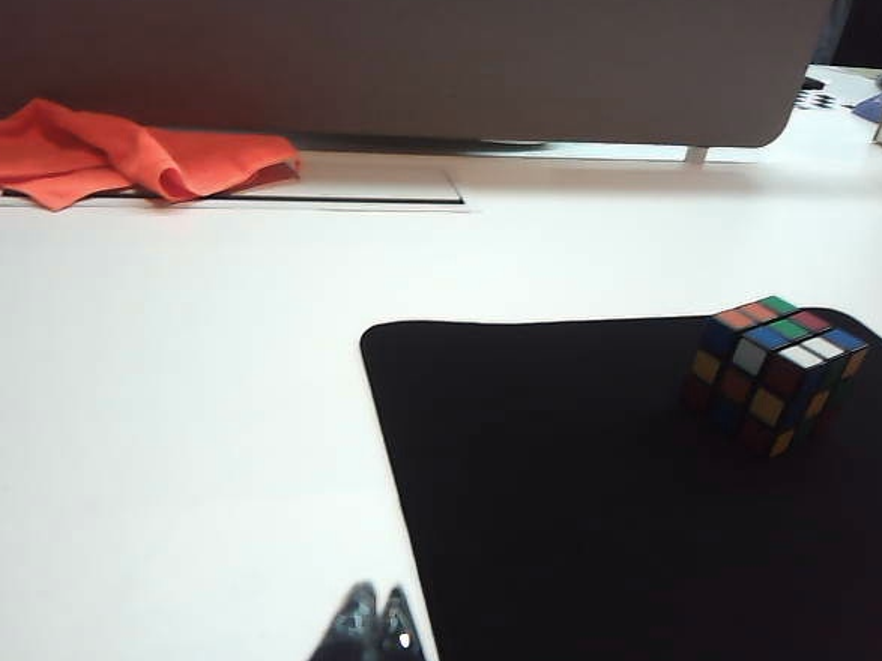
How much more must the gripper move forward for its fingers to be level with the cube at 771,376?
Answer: About 22.4 centimetres along the axis.
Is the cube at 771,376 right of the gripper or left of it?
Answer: Right for the cube at 771,376.
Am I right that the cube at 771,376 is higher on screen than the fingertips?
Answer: Yes.
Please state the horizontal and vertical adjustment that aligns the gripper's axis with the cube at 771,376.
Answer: Move 16.8 centimetres right and 10.0 centimetres down.
